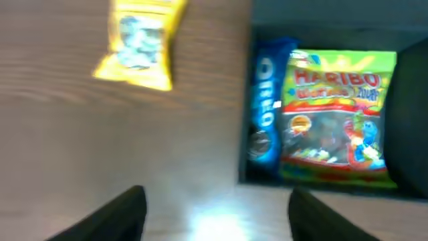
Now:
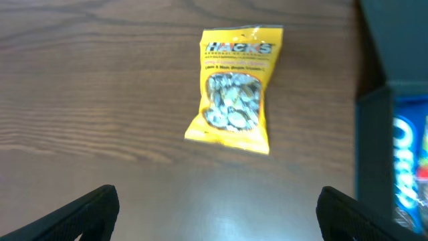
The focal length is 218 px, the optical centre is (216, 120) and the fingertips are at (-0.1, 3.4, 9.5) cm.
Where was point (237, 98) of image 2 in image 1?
[144, 40]
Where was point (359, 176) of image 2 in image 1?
[244, 112]
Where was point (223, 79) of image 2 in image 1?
[133, 22]
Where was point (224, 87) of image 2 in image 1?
[133, 29]
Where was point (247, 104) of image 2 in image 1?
[152, 46]
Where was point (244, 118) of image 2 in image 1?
[149, 58]
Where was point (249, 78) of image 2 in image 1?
[154, 22]
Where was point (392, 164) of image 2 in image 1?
[256, 95]
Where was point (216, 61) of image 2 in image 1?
[127, 5]
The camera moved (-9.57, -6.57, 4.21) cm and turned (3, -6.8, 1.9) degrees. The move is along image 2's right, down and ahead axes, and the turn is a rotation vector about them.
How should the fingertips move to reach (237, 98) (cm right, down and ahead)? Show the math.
Match in image 1: (144, 40)
Lens distortion: small
Without the rotation = (144, 40) rotated by (-3, 6.8, -1.9) degrees = (170, 57)
Disparity in x = 170 − 237 = -67 px
Pixels from centre = 170 − 216 = -46 px
Depth = (focal length × move right − pixels from centre × move ahead) / disparity = (218 × (-9.57) − (-46) × 4.21) / (-67) = (-2086.26 − (-193.66)) / (-67) = -1892.6 / (-67) = 28.2 cm
Right of the camera = (x − centre x) × depth / focal length = (237 − 216) × 28.2 / 218 = 2.7 cm
Down from the camera = (y − centre y) × depth / focal length = (98 − 120) × 28.2 / 218 = -2.8 cm
Offset = (right, down, depth) − fingertips = (2.7, -2.8, 28.2) − (-0.1, 3.4, 9.5) = (2.8, -6.2, 18.7) cm
Between the fingers? no
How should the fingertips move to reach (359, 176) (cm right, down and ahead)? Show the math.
Match in image 1: (244, 112)
Lens distortion: small
Without the rotation = (244, 112) rotated by (-3, 6.8, -1.9) degrees = (271, 122)
Disparity in x = 271 − 359 = -88 px
Pixels from centre = 271 − 216 = 55 px
Depth = (focal length × move right − pixels from centre × move ahead) / disparity = (218 × (-9.57) − 55 × 4.21) / (-88) = (-2086.26 − 231.55) / (-88) = -2317.81 / (-88) = 26.3 cm
Right of the camera ≈ 17.5 cm
Down from the camera ≈ 6.8 cm
Offset = (right, down, depth) − fingertips = (17.5, 6.8, 26.3) − (-0.1, 3.4, 9.5) = (17.6, 3.4, 16.8) cm
Between the fingers? no
